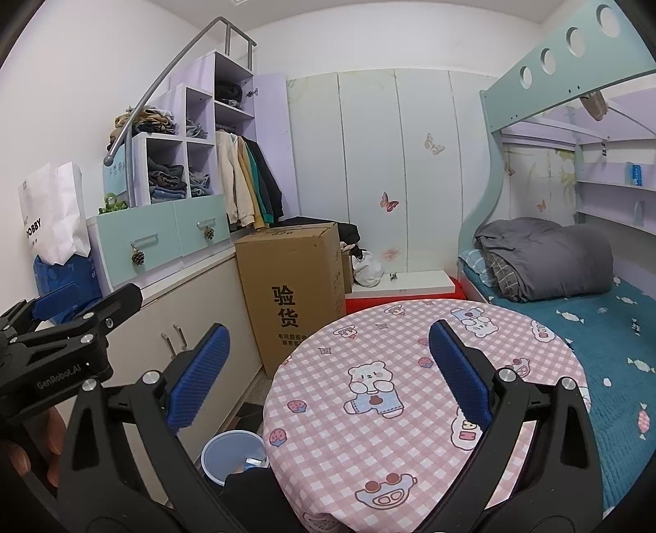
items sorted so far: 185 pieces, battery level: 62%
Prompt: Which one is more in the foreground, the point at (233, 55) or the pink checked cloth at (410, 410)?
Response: The pink checked cloth at (410, 410) is in front.

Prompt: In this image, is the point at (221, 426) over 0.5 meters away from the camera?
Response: yes

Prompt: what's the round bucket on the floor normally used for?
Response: it's normally used for holding trash or carrying things like water.

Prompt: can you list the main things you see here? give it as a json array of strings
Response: ["round table with a pink checked tablecloth", "bed with teal bedding", "grey bedding", "cardboard box", "bucket", "shelves with folded clothes", "hanging clothes", "white bag", "blue bag", "cabinet", "gripper jaws with blue pads"]

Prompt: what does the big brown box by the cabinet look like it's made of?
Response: it looks like it's made of cardboard.

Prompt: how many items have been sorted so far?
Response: 185 pieces

